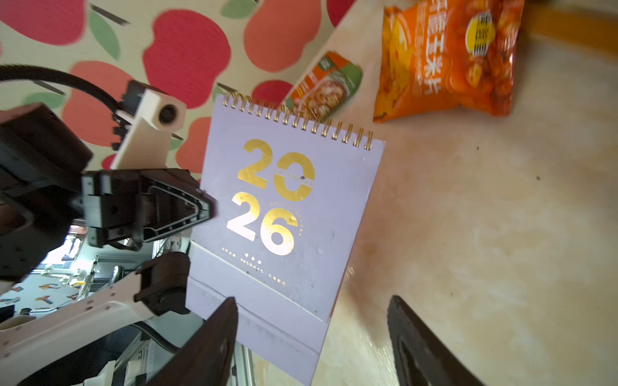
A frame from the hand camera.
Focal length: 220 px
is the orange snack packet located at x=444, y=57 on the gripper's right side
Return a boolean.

true

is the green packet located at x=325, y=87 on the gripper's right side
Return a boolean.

true

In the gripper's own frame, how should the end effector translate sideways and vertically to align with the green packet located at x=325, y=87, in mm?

Aligning the claw with the green packet located at x=325, y=87 in the gripper frame takes 24 mm right and 64 mm up.

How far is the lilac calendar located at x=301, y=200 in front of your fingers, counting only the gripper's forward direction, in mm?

Along where the gripper points, the separation between its tips and the lilac calendar located at x=301, y=200 is 74 mm.

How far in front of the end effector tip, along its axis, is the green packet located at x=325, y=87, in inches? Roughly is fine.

Only counting the approach direction, the green packet located at x=325, y=87 is forward of the fingertip plane by 14 in.

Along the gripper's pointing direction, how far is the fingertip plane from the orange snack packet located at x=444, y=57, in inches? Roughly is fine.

Depth-wise, along the approach, the orange snack packet located at x=444, y=57 lies in front of the fingers by 7 in.

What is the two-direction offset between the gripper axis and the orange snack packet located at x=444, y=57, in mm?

Aligning the claw with the orange snack packet located at x=444, y=57 in the gripper frame takes 129 mm right and 99 mm up.

